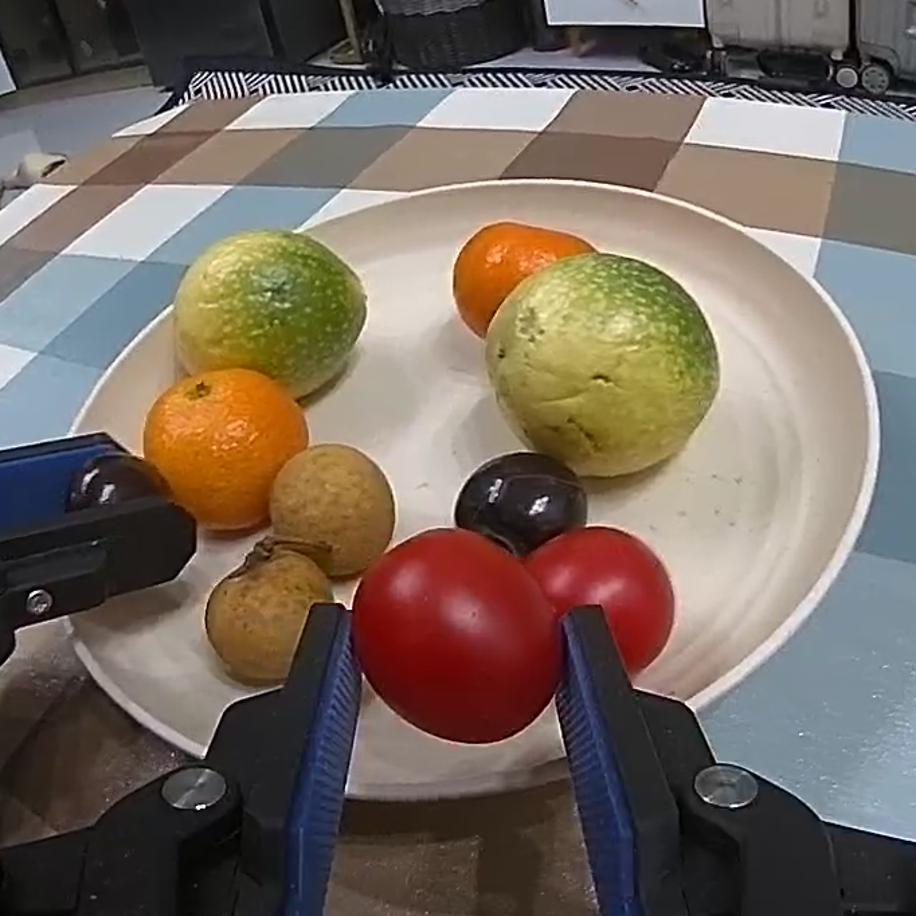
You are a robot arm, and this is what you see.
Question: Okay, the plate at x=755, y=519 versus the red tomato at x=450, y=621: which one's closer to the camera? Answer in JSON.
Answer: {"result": "red tomato"}

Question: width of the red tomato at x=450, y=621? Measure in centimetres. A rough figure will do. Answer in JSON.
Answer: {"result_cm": 3}

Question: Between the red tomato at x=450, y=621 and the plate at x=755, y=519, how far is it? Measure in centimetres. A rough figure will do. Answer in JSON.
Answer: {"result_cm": 9}

